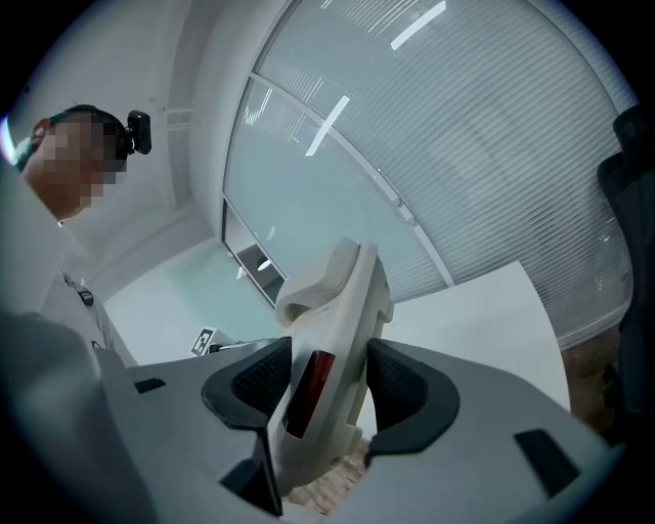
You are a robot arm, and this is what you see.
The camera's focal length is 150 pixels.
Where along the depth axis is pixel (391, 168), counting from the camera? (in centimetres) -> From where the picture was taken, pixel (391, 168) is about 51.8cm away.
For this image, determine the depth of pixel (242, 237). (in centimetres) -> The estimated depth of pixel (242, 237) from the camera is 184.4cm.
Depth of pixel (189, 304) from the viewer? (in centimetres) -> Pixel (189, 304) appears at a camera distance of 143.5cm.
